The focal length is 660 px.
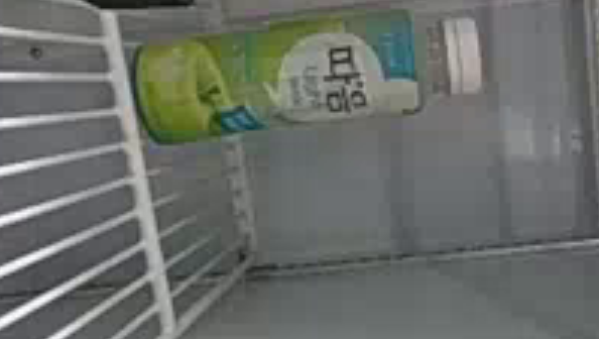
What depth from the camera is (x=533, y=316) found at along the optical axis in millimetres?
334

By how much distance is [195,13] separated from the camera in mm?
510

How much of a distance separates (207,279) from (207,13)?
0.196 meters

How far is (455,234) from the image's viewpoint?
51.7 cm

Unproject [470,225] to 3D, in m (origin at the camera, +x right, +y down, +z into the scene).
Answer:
(0.137, 0.045, 0.513)

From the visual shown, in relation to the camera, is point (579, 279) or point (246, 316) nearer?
point (579, 279)

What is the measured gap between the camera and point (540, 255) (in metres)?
0.441

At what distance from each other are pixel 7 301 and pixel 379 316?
0.312 meters

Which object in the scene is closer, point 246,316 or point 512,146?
point 246,316

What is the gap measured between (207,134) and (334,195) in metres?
0.185

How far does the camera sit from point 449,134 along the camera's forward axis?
503 millimetres

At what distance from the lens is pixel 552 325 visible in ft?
1.039

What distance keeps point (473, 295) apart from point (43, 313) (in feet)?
1.009

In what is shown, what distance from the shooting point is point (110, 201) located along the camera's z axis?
0.556 metres

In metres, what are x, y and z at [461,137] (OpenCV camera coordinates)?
(0.126, -0.025, 0.501)

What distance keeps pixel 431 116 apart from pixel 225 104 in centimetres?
20.5

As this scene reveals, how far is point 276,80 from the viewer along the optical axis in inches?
13.43

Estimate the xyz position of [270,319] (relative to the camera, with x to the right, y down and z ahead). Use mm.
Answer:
(-16, 90, 402)

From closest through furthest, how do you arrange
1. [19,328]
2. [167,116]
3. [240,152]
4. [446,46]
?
[446,46], [167,116], [19,328], [240,152]

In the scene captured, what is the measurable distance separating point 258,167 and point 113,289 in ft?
0.463

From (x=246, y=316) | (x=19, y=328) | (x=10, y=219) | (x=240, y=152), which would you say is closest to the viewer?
(x=10, y=219)

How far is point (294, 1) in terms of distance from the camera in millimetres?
499

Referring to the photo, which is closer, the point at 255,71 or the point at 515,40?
the point at 255,71
